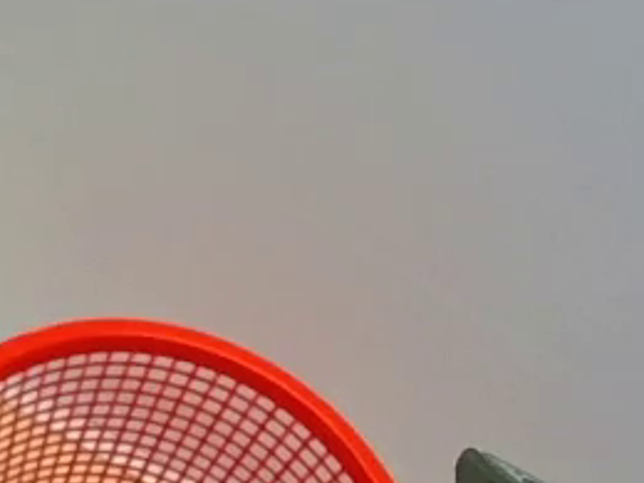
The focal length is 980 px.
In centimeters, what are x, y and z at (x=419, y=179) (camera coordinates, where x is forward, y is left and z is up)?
(51.4, -4.8, 3.0)

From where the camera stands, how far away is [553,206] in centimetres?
50.2

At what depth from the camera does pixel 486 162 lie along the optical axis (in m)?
0.499

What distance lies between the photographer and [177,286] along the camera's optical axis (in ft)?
1.965

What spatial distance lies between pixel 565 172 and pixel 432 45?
88mm

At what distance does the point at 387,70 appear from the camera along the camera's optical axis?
1.600ft

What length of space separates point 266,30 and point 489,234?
15.3 centimetres

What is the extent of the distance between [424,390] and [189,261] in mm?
160

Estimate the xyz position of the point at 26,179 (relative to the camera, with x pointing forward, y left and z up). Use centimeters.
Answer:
(58.7, 18.1, 3.8)

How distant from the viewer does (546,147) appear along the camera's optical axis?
48.7cm

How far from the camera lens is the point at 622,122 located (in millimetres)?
471

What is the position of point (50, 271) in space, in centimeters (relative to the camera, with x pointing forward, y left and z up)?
(62.3, 17.7, -1.9)

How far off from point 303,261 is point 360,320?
4.9cm

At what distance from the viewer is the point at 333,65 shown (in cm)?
49.4

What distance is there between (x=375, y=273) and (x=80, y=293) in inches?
7.93

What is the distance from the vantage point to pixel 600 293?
1.711 feet

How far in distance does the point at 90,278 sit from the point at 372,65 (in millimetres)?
240

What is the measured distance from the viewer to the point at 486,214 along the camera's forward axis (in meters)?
0.515
